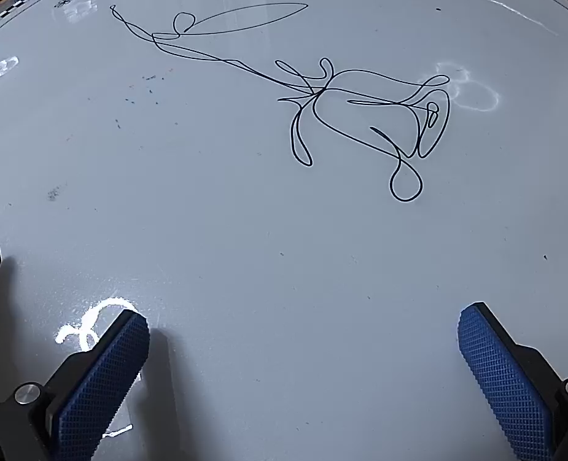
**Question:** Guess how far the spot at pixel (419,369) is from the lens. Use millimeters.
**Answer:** Approximately 103 millimeters.

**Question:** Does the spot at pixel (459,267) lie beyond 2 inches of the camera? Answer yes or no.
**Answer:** Yes

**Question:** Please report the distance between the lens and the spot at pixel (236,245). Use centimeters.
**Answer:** Depth: 13.0 centimeters.

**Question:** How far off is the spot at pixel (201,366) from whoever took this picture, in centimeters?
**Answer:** Approximately 10.8 centimeters.

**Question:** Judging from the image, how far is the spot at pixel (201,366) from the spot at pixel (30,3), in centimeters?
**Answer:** 46.1 centimeters

